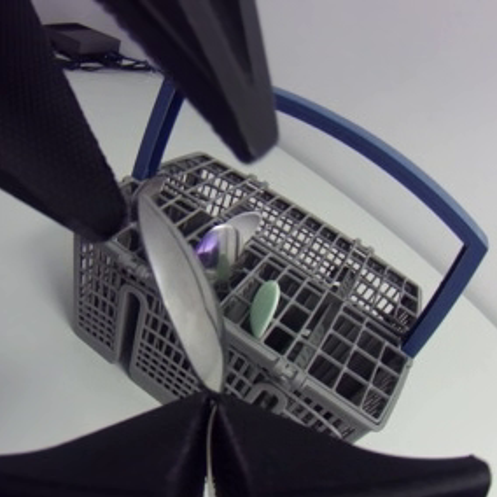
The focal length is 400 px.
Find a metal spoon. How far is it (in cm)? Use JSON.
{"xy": [181, 279], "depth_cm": 9.7}
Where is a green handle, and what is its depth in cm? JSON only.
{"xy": [259, 307], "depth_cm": 19.3}
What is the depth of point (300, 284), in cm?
24.0
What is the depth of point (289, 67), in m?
0.604
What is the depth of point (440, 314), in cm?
20.1
